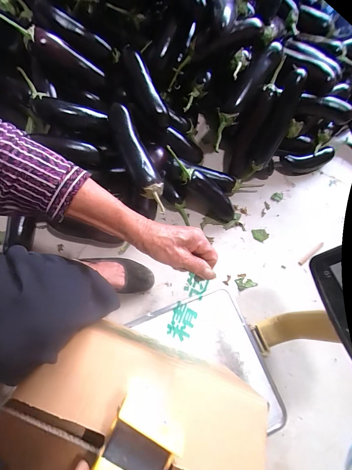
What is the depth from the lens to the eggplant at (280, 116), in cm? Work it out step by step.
Opposite edges: (305, 70), (248, 178)
Actual span across the line of sight ≈ 32.8 cm
Span in pixels = √((305 − 248)² + (178 − 70)²) = 122 px
Focal length ≈ 250 px
Distance = focal length × actual span / span in pixels = 250 × 32.8 / 122 = 67.2 cm
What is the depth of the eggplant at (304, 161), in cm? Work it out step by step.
Opposite edges: (274, 168), (334, 155)
Actual span across the line of sight ≈ 18.8 cm
Span in pixels = √((334 − 274)² + (168 − 155)²) = 61 px
Distance = focal length × actual span / span in pixels = 250 × 18.8 / 61 = 77.0 cm
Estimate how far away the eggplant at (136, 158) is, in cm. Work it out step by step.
Opposite edges: (111, 106), (163, 213)
Actual span across the line of sight ≈ 28.3 cm
Span in pixels = √((163 − 111)² + (213 − 106)²) = 119 px
Distance = focal length × actual span / span in pixels = 250 × 28.3 / 119 = 59.5 cm
